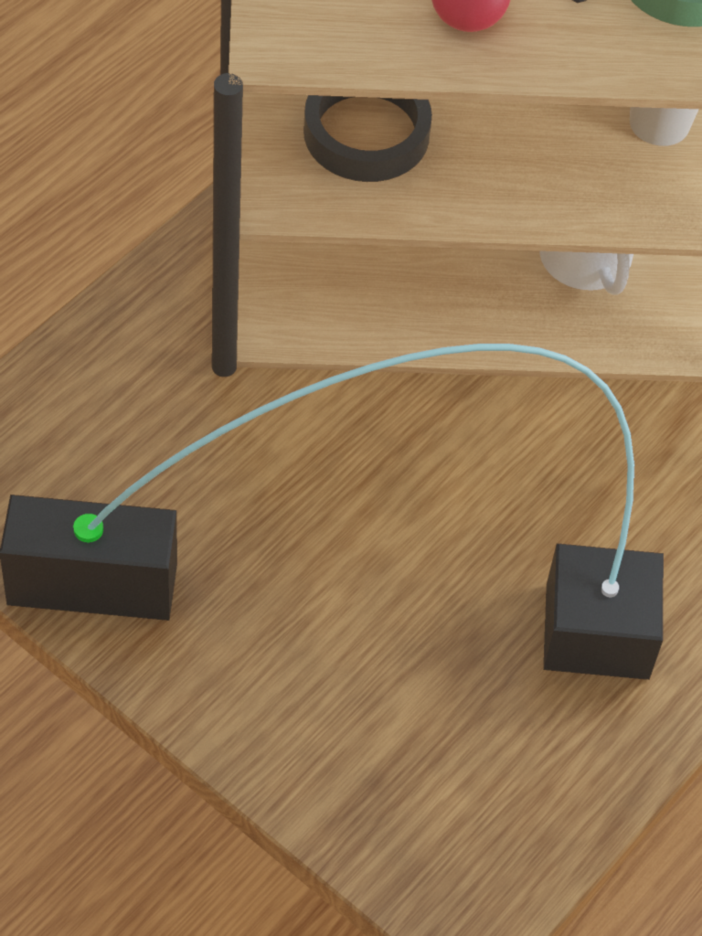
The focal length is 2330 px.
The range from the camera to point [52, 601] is 1.7m.
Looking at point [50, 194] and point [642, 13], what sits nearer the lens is point [642, 13].
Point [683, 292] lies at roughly 1.9m from the camera.
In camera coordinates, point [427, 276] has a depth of 1.9m.
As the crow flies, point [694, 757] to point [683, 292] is 0.4m.
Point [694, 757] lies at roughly 1.7m from the camera.
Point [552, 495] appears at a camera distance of 1.8m.
